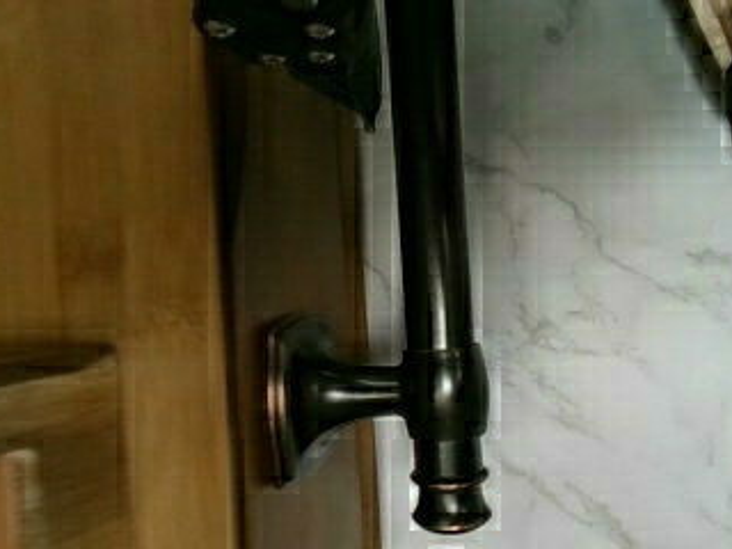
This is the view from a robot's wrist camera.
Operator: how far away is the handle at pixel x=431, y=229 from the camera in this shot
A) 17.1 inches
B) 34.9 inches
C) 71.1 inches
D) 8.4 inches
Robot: D) 8.4 inches
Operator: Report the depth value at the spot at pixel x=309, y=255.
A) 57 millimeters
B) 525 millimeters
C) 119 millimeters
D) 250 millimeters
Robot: D) 250 millimeters
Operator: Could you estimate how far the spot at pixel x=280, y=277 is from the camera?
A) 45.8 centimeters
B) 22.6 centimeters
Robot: B) 22.6 centimeters
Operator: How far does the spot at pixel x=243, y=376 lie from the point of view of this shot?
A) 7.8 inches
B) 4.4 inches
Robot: A) 7.8 inches
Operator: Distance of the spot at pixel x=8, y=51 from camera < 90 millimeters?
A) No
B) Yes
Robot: A) No
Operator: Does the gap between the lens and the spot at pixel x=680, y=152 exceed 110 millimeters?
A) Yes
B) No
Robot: A) Yes
